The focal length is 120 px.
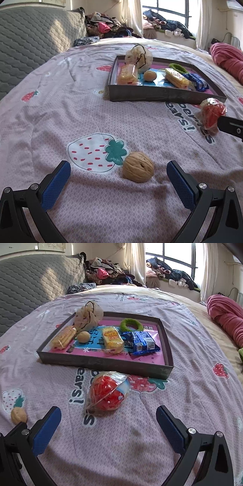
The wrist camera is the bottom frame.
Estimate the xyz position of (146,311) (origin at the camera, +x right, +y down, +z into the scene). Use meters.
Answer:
(0.107, -0.222, 0.440)

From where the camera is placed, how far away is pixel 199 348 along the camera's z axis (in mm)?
293

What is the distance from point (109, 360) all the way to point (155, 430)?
138 mm

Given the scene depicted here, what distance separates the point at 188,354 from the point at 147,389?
0.557ft

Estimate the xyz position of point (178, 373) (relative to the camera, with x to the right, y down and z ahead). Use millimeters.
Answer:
(121, 17, 223)

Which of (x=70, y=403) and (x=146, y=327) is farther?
(x=146, y=327)

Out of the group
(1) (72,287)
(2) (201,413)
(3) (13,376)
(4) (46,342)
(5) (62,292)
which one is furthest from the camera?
(1) (72,287)

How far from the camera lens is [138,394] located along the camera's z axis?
0.185m

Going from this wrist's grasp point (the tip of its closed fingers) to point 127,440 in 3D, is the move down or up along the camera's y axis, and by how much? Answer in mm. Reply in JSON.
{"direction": "down", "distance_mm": 50}

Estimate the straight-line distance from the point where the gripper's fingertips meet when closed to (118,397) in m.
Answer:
0.017

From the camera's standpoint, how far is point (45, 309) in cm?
50.2

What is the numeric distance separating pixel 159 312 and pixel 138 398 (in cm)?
41.3

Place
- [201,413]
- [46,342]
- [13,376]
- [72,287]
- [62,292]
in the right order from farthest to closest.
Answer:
[72,287], [62,292], [46,342], [13,376], [201,413]

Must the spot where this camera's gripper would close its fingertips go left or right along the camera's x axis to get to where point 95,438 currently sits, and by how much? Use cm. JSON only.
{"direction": "left", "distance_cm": 2.0}

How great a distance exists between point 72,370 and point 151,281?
259.8cm

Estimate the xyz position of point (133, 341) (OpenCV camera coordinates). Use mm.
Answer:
(26, -52, 248)

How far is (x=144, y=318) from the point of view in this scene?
359mm

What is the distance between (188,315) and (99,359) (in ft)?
1.863

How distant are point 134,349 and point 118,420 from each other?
150 millimetres

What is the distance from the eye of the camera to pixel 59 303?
56.0 cm

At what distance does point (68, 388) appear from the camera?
186mm

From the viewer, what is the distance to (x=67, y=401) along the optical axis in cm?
16.6

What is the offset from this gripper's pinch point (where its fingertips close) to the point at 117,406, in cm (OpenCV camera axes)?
(0.8, 0.9, 1.9)

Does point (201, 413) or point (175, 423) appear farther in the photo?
point (201, 413)

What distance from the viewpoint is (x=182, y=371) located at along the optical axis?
0.742 feet

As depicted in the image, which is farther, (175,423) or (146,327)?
(146,327)

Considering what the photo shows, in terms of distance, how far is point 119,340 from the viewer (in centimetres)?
24.9
